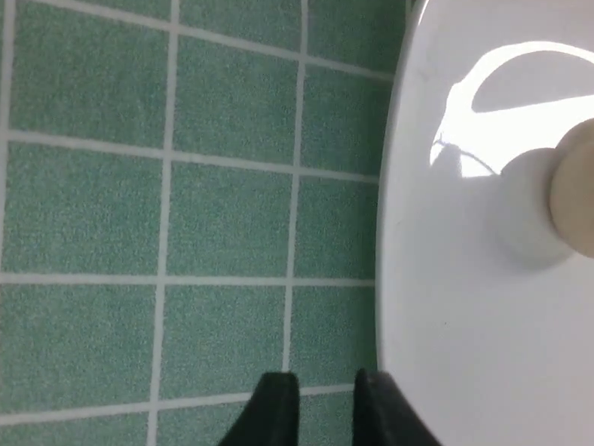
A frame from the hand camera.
Do you think the point at column 561, row 32 or the point at column 216, row 441 is closer to the camera? the point at column 216, row 441
Tell me the distance from the viewpoint to the point at column 551, row 13. 299mm
The point at column 455, row 164 is how far from the camera? 272mm
